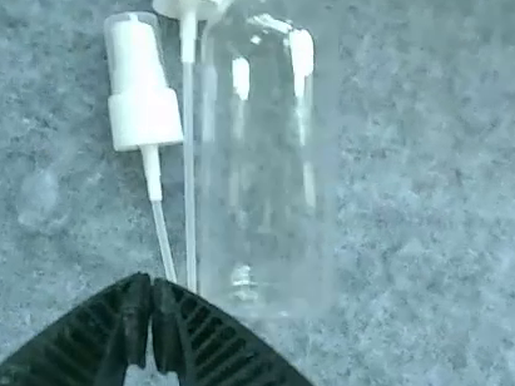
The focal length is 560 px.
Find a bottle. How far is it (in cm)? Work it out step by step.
Position in the image: (268, 104)
Edge pixels: (201, 125), (333, 128)
Apparent span = √((333 − 201)² + (128 − 125)²) = 132 px
True span ≈ 4.7 cm
Distance = focal length × true span ÷ apparent span = 560 × 4.7 ÷ 132 = 19.9 cm
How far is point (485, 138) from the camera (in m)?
0.202
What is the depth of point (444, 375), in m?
0.203
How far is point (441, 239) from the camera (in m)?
0.202
